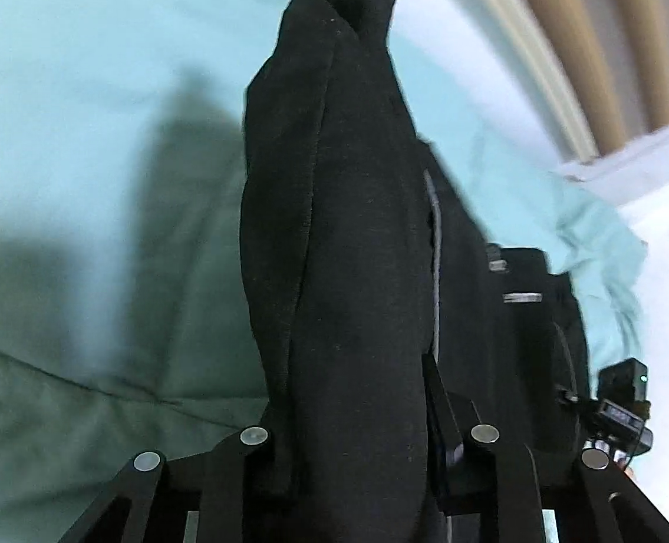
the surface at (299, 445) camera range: 8.0 centimetres
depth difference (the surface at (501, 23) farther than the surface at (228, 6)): 27.0 centimetres
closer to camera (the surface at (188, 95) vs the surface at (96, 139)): the surface at (96, 139)
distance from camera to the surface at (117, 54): 17.9 centimetres
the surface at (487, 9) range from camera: 51.6 centimetres
